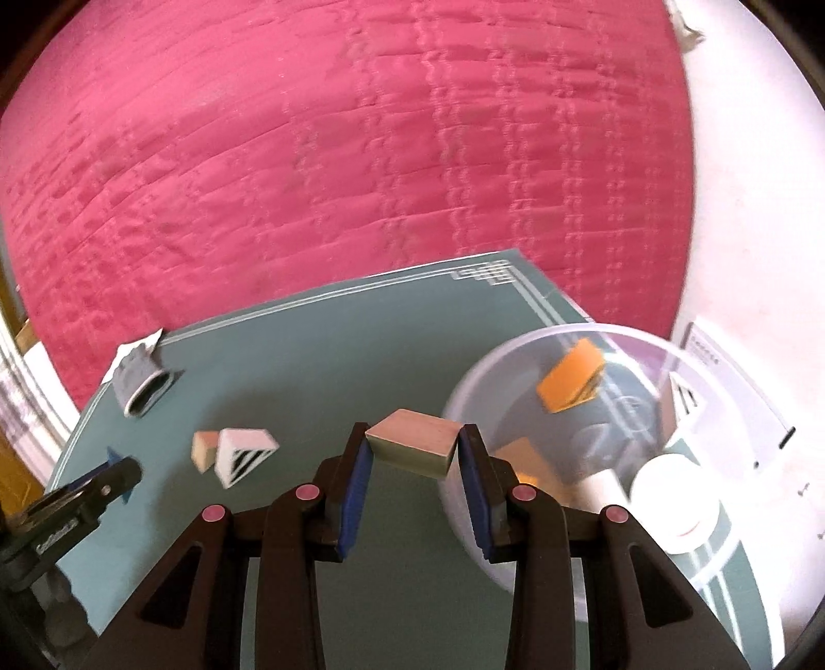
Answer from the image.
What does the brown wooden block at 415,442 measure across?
~3.2 centimeters
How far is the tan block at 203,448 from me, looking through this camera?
~22.0 centimeters
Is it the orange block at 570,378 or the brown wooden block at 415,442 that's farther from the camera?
The orange block
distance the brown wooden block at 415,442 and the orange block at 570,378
~16.2 centimeters
